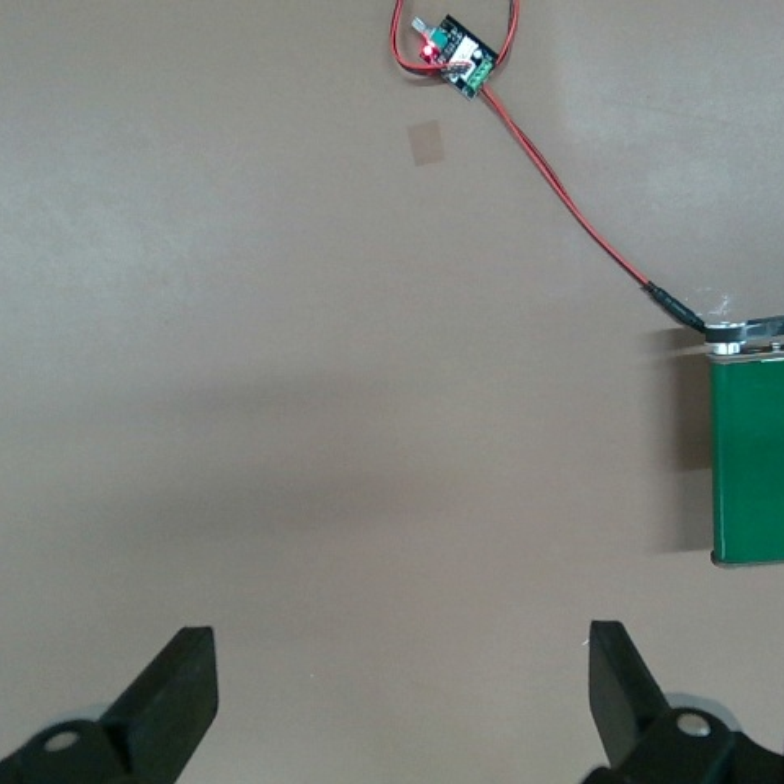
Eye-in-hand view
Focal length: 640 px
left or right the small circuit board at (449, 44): right
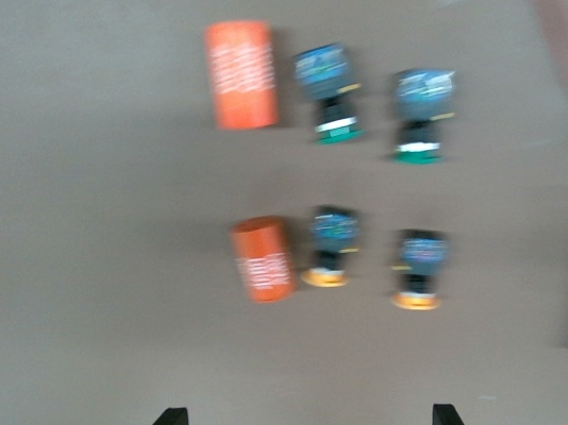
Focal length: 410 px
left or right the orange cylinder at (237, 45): left
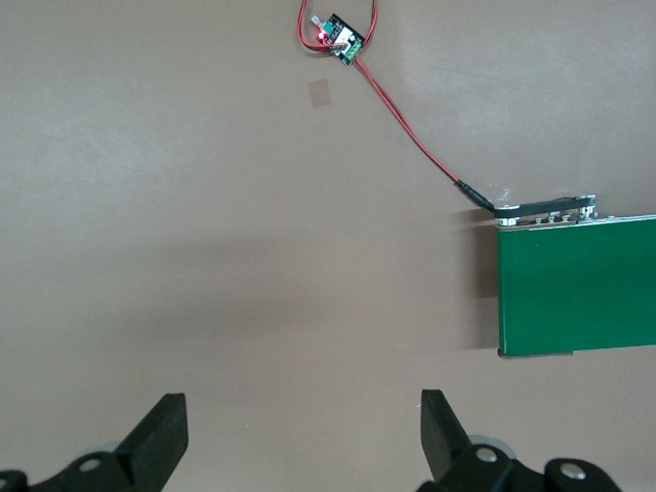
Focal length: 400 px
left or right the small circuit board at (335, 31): right
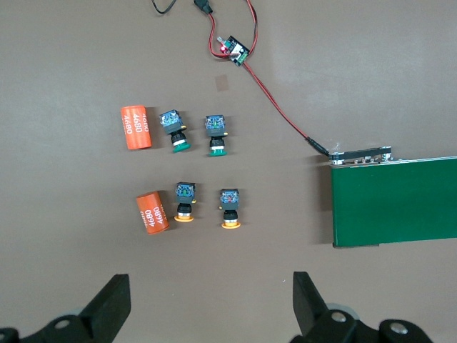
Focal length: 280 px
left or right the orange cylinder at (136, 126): left
